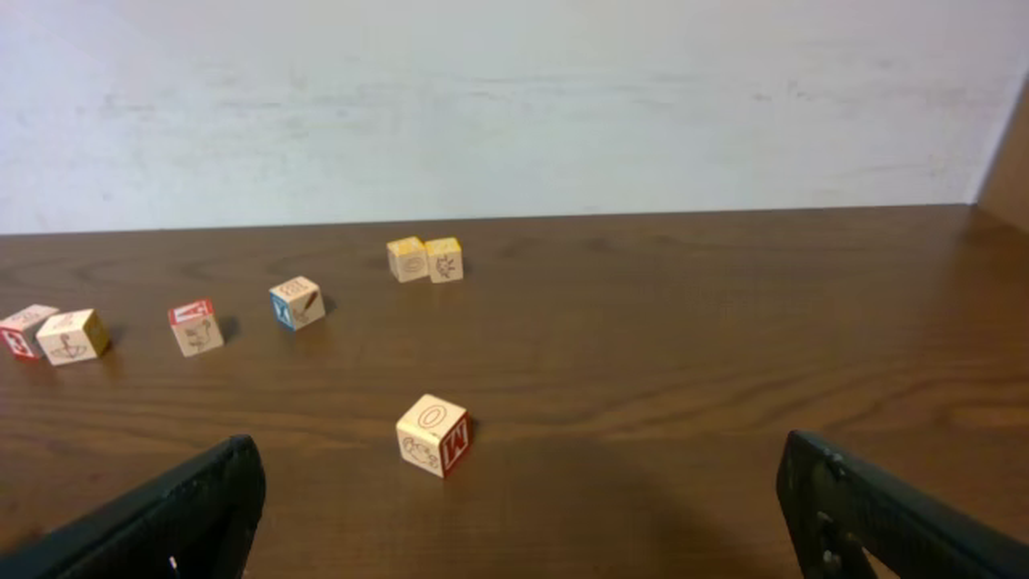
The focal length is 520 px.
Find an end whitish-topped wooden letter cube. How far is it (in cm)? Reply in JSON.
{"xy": [73, 338], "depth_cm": 38.5}
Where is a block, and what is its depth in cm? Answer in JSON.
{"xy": [434, 427], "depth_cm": 29.0}
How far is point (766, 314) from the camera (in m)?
0.421
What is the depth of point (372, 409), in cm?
34.5
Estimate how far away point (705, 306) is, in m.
0.434
